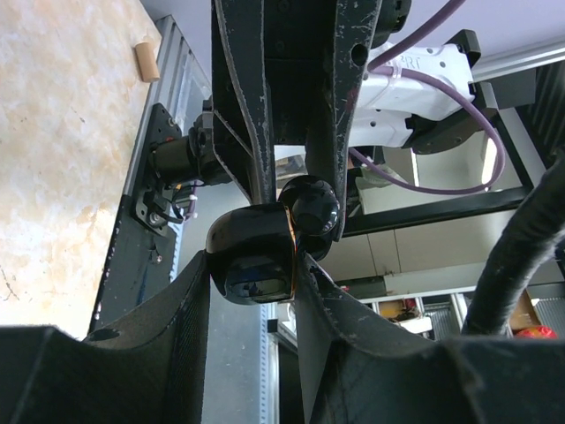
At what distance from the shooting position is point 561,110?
12.557 feet

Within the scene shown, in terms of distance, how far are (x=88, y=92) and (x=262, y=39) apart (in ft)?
1.116

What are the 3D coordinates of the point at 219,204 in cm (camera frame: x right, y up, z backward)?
(-12.1, 1.4, -72.1)

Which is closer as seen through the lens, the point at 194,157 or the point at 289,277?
the point at 289,277

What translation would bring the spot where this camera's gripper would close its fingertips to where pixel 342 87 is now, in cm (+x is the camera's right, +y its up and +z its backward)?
(3.7, 7.4, -2.0)

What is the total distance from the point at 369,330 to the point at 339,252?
15.737 feet

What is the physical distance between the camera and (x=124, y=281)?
418 millimetres

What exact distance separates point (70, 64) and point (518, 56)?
2.661ft

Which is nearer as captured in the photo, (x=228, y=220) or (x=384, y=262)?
(x=228, y=220)

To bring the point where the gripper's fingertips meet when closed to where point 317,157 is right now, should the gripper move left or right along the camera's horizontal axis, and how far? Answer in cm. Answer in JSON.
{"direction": "right", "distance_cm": 2.7}

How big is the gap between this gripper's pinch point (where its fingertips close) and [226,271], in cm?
2.1

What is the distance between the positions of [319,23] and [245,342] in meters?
0.639

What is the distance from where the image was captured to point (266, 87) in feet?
0.533

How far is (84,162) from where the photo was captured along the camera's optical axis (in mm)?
392

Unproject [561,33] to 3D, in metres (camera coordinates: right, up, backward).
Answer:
(0.523, 0.338, -0.754)

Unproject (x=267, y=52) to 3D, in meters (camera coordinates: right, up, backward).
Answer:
(-0.007, 0.076, -0.181)

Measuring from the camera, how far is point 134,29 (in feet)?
1.783

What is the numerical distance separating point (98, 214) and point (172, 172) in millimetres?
124

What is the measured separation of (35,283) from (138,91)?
12.47 inches

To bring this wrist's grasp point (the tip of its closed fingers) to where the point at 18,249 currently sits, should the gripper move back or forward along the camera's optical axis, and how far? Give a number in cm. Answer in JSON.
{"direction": "forward", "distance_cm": 15.0}

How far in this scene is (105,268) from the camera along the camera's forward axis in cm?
39.7

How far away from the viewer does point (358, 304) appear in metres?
0.096

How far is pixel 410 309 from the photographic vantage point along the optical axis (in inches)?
171.56

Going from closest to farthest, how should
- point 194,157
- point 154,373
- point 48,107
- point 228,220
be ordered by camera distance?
point 154,373 → point 228,220 → point 48,107 → point 194,157

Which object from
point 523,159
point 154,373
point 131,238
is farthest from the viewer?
point 523,159

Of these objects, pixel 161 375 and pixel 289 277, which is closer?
pixel 161 375

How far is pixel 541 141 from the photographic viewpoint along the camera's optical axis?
4139 mm
